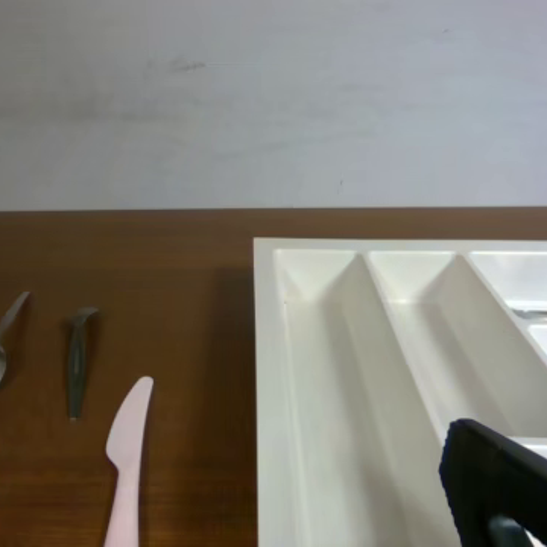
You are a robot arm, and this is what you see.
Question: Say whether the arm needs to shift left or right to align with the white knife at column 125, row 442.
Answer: Going by the photo, left.

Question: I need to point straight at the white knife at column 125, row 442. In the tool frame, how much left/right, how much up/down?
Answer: It's 0.054m to the left and 0.156m down.

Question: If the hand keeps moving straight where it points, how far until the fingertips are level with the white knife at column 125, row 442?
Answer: Approximately 0.157m.

